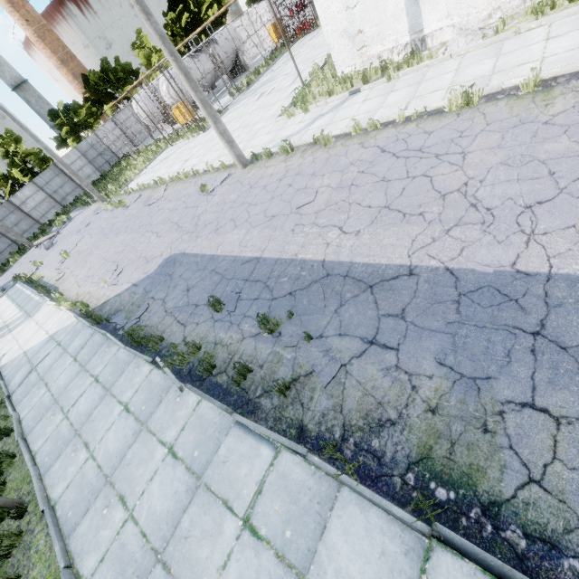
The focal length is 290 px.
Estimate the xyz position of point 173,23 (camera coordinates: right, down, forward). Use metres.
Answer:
(-15.86, -36.35, 39.50)

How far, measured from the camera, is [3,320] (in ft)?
51.6

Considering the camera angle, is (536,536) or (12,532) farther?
(12,532)

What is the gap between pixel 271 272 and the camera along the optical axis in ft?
22.2

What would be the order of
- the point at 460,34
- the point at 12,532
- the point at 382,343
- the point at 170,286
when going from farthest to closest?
1. the point at 460,34
2. the point at 170,286
3. the point at 12,532
4. the point at 382,343

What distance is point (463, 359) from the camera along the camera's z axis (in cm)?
369

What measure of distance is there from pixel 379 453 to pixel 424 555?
0.94 metres

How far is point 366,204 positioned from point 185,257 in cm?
607

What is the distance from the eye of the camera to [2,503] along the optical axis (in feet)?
18.6

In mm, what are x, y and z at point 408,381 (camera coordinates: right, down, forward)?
(1583, 1222, 3852)

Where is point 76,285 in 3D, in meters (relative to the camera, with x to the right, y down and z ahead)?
(-9.83, -0.19, 13.36)

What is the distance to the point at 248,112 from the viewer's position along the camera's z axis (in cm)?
1838

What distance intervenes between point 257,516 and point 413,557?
189 cm

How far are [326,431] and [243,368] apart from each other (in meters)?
1.88

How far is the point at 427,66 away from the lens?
31.7 ft

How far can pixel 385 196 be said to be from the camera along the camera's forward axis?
649cm

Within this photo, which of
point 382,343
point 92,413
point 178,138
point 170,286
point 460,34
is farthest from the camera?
point 178,138

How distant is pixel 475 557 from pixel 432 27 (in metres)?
14.2

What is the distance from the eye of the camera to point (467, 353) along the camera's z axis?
3.72 metres

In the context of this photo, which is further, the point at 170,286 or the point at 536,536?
the point at 170,286

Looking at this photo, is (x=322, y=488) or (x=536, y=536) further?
(x=322, y=488)

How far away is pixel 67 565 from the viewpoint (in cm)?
450

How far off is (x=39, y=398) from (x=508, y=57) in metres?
16.0
